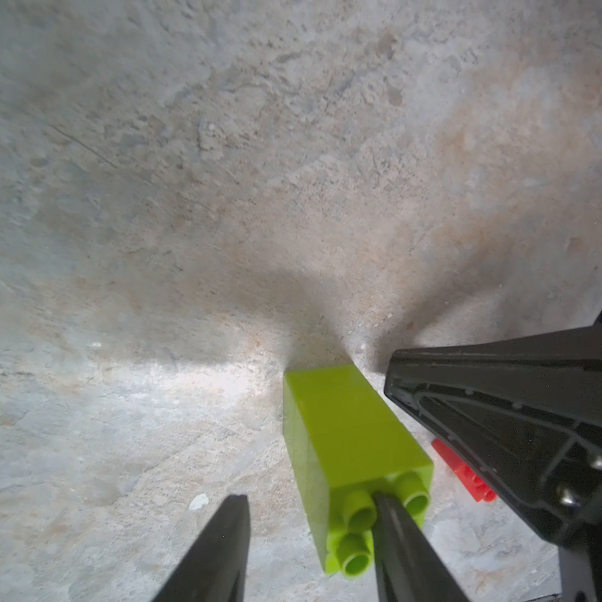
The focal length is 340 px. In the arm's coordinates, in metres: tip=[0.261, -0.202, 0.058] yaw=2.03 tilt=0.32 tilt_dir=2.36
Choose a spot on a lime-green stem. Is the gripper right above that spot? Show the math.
Lime-green stem: pixel (345, 443)
Going straight down, the gripper lands at: (313, 507)
Error right in the picture ~ 0.011 m
Error up in the picture ~ 0.016 m
Picture right, in the arm's axes = (cos(yaw), sin(yaw)) = (cos(2.03), sin(2.03)) = (-0.443, 0.896)
Picture up, in the arm's axes = (-sin(yaw), cos(yaw)) = (-0.896, -0.443)
Move = error right * picture right + error up * picture up = 0.011 * (-0.443, 0.896) + 0.016 * (-0.896, -0.443) = (-0.019, 0.003) m
New position = tip + move = (0.261, -0.202) + (-0.019, 0.003) = (0.242, -0.199) m
Distance to move = sqrt((-0.019)**2 + 0.003**2) = 0.019 m
Lined up (within 0.02 m)? 0.019 < 0.02, so yes
